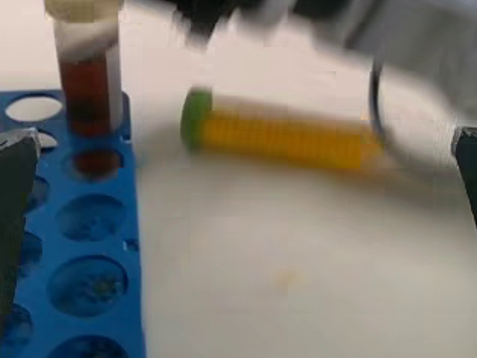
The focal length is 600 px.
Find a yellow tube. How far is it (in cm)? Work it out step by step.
Position in the image: (236, 126)
Opposite edges: (278, 161), (285, 111)
Span in pixels = √((285 − 278)² + (161 − 111)²) = 50 px
True span ≈ 2.9 cm
Distance = focal length × true span / span in pixels = 600 × 2.9 / 50 = 34.8 cm
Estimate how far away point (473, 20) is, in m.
0.24
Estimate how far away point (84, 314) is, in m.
0.21
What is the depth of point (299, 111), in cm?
37.4
